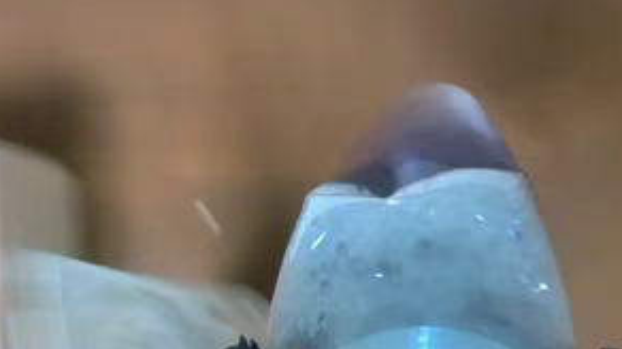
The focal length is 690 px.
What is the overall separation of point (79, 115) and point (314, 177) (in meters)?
0.142

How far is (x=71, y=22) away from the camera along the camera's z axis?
438 mm

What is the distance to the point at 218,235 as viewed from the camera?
0.402m

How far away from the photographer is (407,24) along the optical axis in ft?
1.326

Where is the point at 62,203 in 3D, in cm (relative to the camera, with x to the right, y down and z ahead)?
(-13.3, 1.5, 40.6)

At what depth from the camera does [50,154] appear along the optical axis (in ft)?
1.399

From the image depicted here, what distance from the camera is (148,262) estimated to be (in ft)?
1.334

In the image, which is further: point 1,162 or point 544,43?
point 544,43

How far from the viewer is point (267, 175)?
0.403 m

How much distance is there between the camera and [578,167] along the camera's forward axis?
374 mm

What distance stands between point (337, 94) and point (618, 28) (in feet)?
0.561

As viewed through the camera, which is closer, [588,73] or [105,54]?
[588,73]

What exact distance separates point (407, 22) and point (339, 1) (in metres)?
0.043

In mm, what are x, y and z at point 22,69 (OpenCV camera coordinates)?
(-167, -63, 438)

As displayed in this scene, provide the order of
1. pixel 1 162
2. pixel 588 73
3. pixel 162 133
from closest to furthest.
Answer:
1. pixel 1 162
2. pixel 588 73
3. pixel 162 133

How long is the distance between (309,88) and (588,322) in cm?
20.6

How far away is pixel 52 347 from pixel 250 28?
20.1 centimetres

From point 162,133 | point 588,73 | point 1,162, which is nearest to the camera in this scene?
point 1,162

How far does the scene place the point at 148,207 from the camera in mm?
412

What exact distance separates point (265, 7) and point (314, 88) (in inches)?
2.32

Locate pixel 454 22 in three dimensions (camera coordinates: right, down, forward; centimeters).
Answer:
(8.5, -9.0, 40.0)

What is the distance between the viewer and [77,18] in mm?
438
